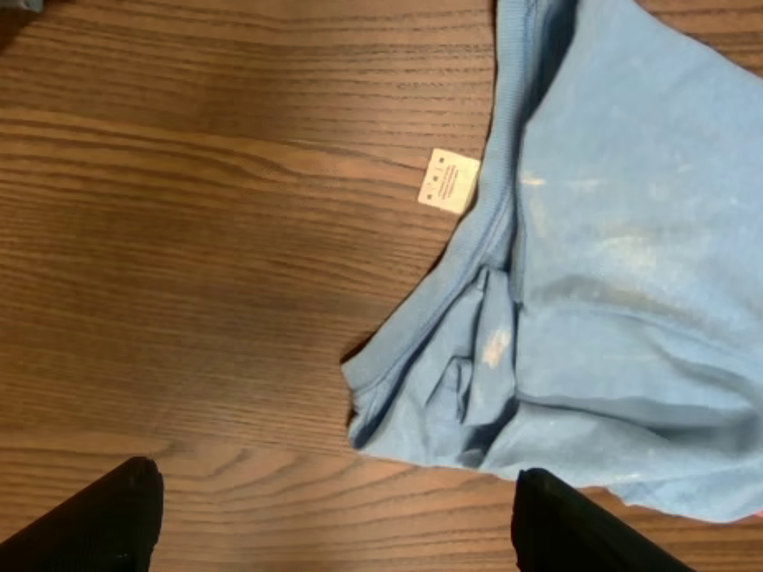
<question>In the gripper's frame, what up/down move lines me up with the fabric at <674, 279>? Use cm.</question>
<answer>It's 4 centimeters down in the gripper's frame.</answer>
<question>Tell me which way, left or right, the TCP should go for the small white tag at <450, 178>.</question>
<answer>Going by the photo, right.</answer>
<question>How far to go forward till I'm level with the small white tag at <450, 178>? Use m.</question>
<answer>0.18 meters more.</answer>
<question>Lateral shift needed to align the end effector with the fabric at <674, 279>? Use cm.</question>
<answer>From here, 17 centimeters right.</answer>
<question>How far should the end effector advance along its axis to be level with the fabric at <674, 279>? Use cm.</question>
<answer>About 17 centimeters, forward only.</answer>
